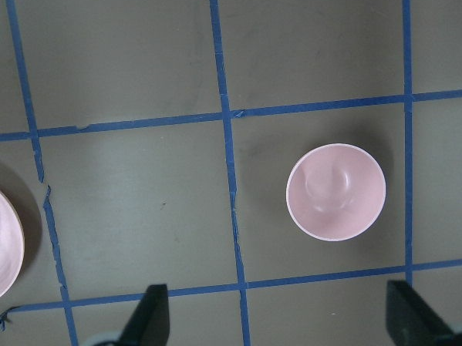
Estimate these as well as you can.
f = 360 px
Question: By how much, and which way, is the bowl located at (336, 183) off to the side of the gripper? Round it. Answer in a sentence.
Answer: The sideways correction needed to align the end effector with the bowl located at (336, 183) is 4 inches to the right.

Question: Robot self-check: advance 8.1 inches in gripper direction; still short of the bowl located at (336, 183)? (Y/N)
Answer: Y

